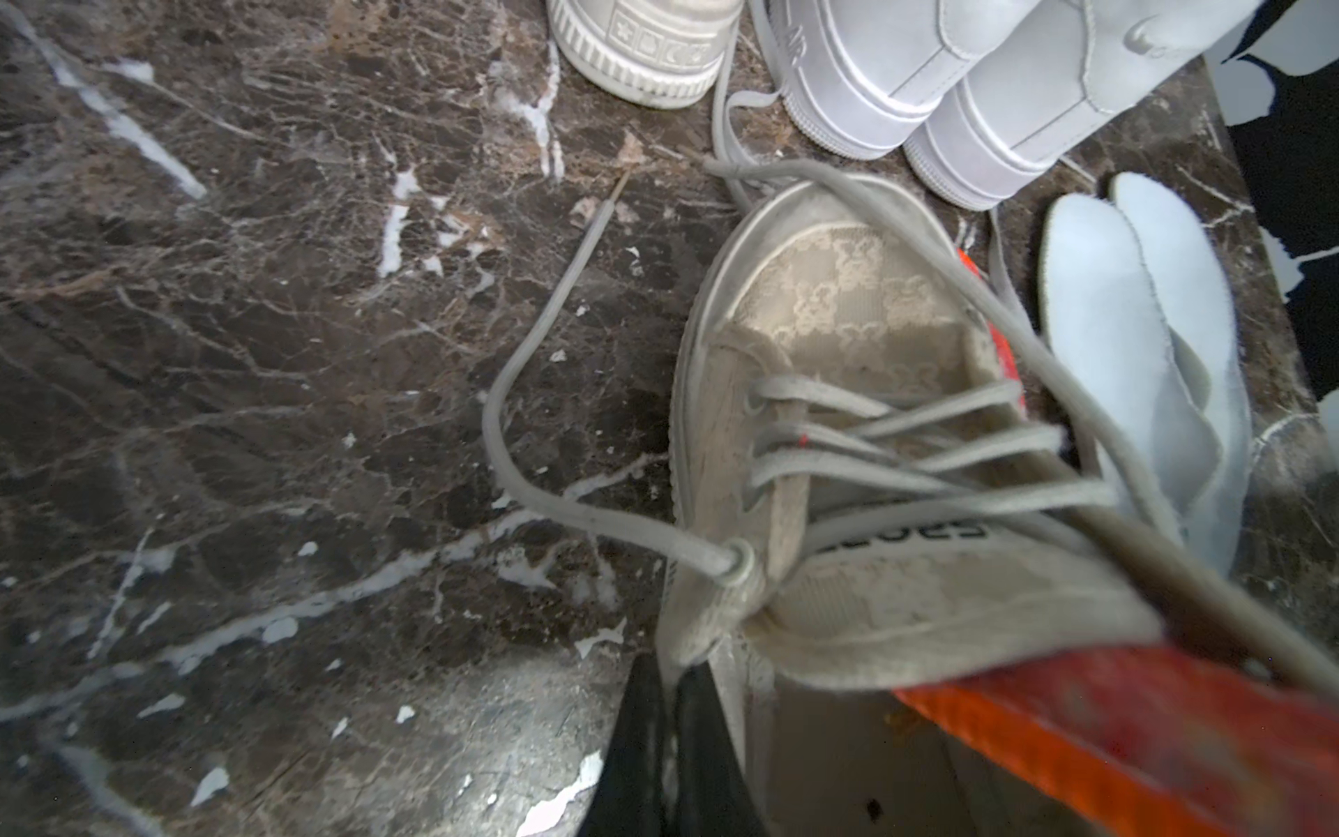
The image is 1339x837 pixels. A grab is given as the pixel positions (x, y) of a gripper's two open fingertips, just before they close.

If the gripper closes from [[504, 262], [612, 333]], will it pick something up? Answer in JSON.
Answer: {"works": false, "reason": "misses"}

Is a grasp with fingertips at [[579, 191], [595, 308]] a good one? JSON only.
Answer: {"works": false, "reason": "slips"}

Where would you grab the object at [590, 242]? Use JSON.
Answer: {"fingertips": [[547, 206], [621, 286]]}

